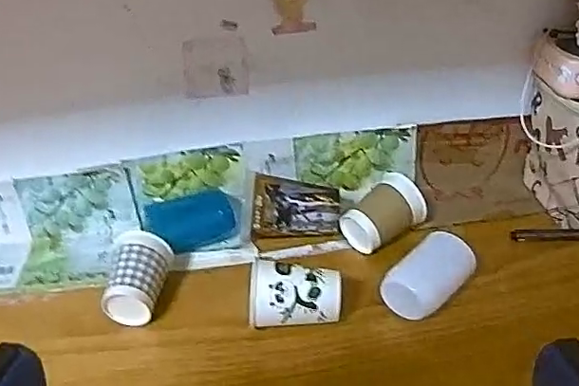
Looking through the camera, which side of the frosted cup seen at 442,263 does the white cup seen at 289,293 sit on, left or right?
left
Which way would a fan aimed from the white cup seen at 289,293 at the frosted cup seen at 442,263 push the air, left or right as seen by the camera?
right
